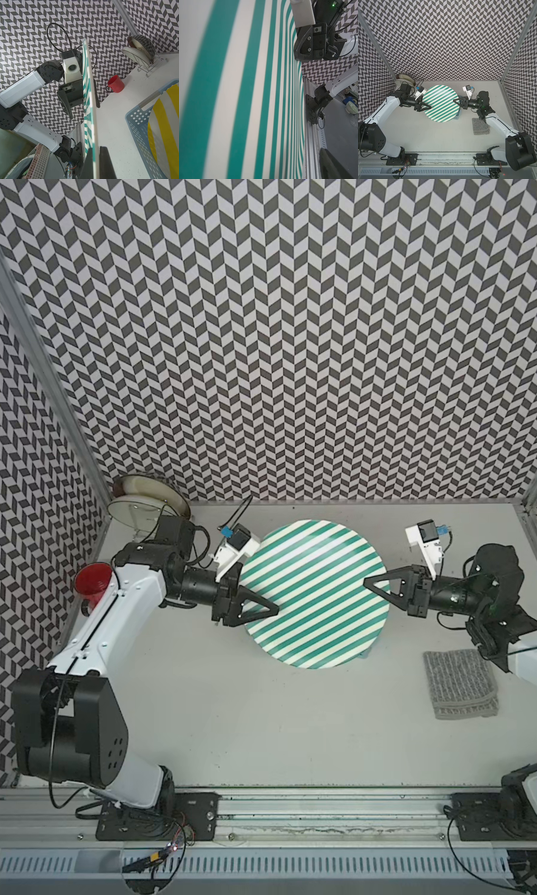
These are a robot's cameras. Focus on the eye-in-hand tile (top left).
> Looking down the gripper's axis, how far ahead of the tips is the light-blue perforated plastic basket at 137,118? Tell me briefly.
Approx. 238 millimeters.
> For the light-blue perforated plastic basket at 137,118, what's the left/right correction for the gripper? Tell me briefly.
From here, 179 millimeters to the right.
